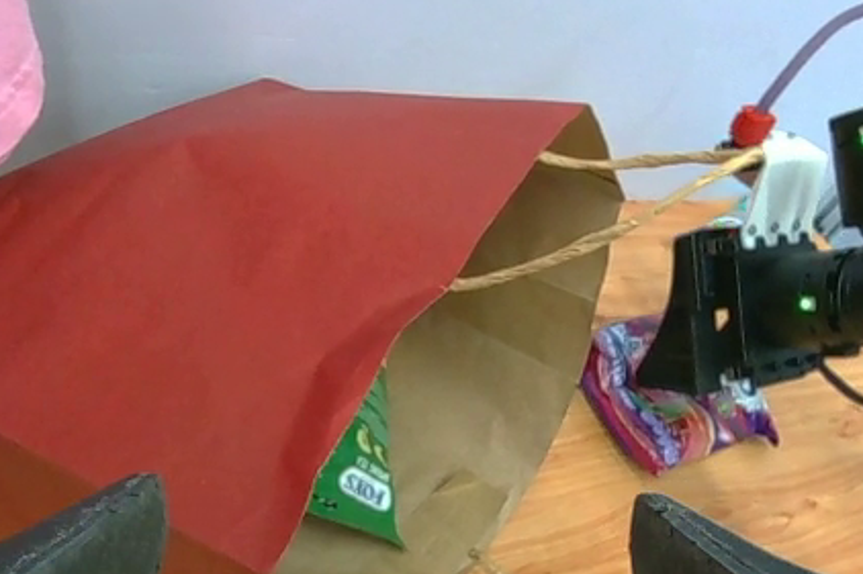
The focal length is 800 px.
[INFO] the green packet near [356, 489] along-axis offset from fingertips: 6.6 inches
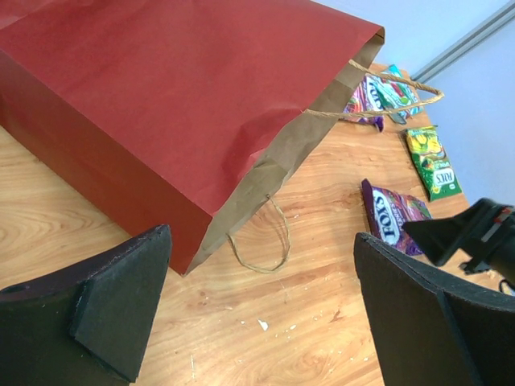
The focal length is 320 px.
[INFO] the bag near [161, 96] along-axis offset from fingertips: 4.9 inches
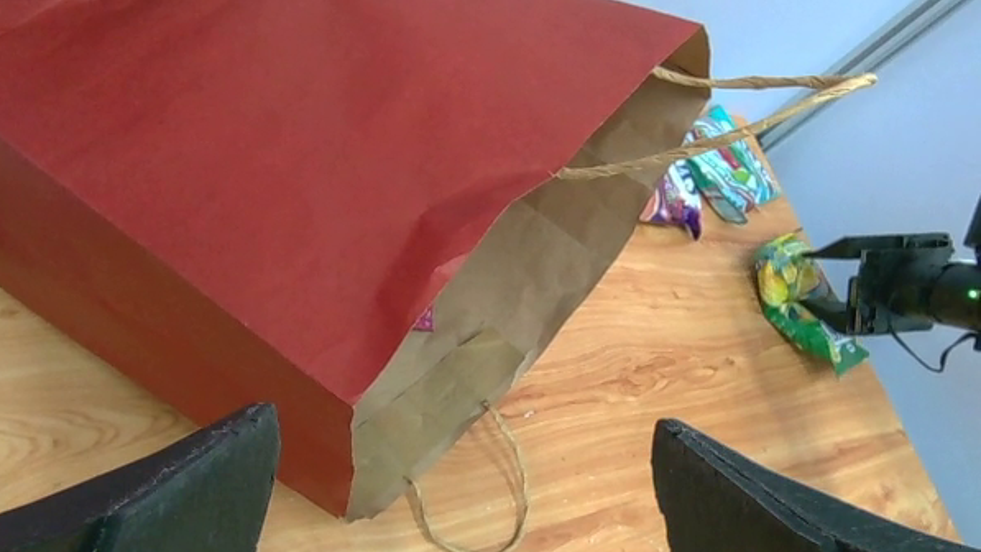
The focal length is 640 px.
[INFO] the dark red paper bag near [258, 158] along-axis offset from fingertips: 4.8 inches
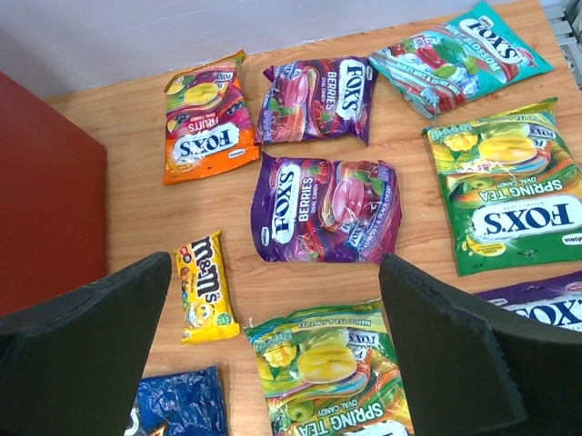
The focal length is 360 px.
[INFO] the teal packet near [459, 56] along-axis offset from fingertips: 13.0 inches
